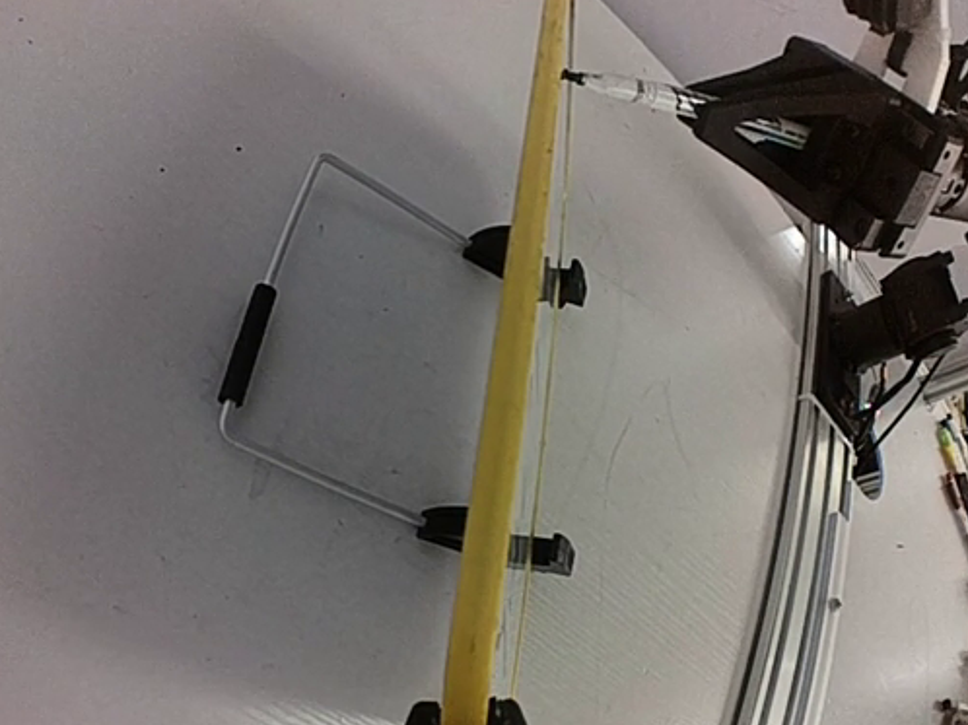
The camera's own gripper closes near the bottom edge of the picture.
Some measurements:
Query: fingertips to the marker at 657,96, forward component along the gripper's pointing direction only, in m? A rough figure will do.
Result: 0.18 m forward.
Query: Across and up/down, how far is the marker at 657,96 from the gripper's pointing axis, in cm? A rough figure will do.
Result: Move 7 cm to the right and 9 cm up.
